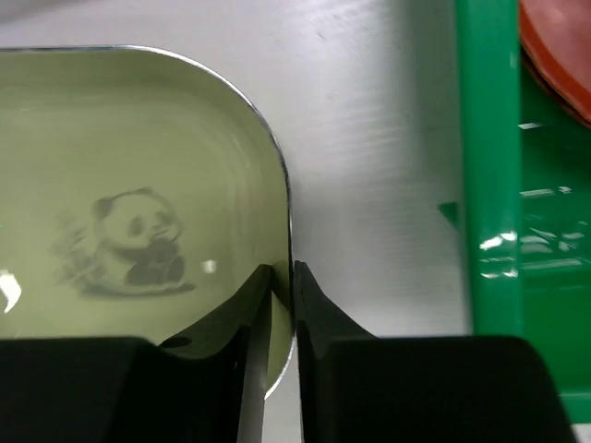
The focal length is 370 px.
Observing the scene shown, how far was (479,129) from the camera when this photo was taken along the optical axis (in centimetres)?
7.7

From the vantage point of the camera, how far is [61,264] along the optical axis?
0.165 meters

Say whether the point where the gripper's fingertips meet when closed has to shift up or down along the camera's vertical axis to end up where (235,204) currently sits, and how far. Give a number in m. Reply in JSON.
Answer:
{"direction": "up", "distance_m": 0.027}

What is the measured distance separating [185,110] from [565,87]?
0.422ft

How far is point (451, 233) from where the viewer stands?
0.144 metres

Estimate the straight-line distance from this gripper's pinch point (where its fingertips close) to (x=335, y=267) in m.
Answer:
0.022

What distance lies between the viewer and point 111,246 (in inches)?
6.33

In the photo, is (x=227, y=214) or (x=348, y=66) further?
(x=227, y=214)

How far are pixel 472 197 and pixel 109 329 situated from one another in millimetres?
167

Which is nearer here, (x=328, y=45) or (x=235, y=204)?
(x=328, y=45)

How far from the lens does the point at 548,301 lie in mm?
143

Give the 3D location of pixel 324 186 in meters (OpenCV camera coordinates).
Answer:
(0.011, -0.015, 0.145)

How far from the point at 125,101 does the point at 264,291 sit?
0.096 metres

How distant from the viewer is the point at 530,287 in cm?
14.5

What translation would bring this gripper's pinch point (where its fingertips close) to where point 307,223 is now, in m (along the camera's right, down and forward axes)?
(0.010, -0.019, 0.002)

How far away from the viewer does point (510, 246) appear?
0.083 metres

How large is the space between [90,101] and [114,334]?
10.6cm

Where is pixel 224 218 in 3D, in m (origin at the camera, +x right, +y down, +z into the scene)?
(-0.030, -0.002, 0.154)

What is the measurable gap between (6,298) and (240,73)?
151mm

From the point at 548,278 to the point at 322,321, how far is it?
0.356 ft

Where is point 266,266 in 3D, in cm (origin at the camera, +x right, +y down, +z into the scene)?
(-1.2, 1.6, 13.8)

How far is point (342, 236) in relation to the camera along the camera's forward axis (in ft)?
0.494

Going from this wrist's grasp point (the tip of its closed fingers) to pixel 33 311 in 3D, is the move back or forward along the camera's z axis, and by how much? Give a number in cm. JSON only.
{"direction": "forward", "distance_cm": 2.2}

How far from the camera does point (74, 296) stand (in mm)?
169
